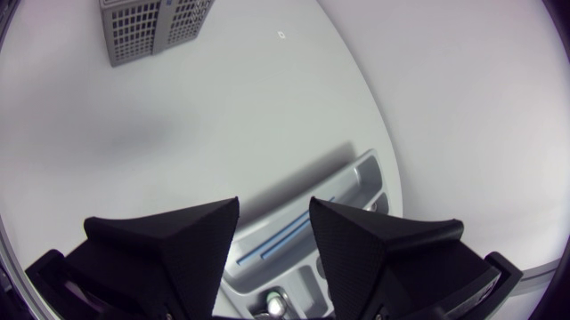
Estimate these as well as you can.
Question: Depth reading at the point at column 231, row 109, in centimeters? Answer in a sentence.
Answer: Along the camera's viewing axis, the point at column 231, row 109 is 28.4 cm out.

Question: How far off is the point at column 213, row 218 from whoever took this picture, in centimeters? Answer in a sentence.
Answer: The point at column 213, row 218 has a depth from the camera of 7.5 cm.

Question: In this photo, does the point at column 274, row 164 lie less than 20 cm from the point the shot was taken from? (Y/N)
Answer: N.

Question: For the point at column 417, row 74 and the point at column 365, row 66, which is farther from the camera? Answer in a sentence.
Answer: Of the two, the point at column 417, row 74 and the point at column 365, row 66, the farther is the point at column 365, row 66.

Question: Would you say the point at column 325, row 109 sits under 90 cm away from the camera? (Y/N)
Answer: Y.

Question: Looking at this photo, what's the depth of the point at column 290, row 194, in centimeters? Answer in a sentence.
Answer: The z-distance from the camera to the point at column 290, row 194 is 31.2 cm.

